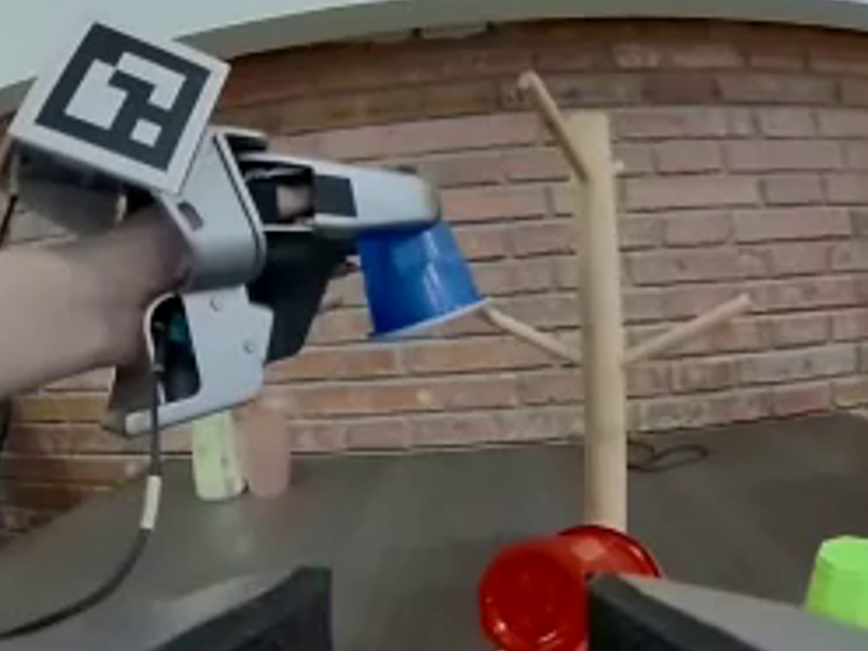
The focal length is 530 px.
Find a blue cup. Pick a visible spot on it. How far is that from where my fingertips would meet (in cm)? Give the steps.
Where the fingertips would meet: pixel (415, 563), depth: about 10.7 cm
Blue cup: pixel (418, 274), depth: about 27.5 cm
Ahead = object depth - fingertip depth = 27.5 - 10.7 = 16.8 cm
Right of the fingertips: about -0.9 cm
Down from the fingertips: about -7.4 cm
Straight-line distance = sqrt(ahead^2 + right^2 + down^2) = sqrt(16.8^2 + (-0.9)^2 + (-7.4)^2) = 18.4 cm
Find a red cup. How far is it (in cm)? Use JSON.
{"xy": [533, 586], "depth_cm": 19.0}
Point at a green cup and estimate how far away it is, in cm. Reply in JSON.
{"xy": [852, 572], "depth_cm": 25.8}
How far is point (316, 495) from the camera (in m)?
0.679
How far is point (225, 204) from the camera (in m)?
0.187
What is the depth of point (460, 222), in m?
0.826
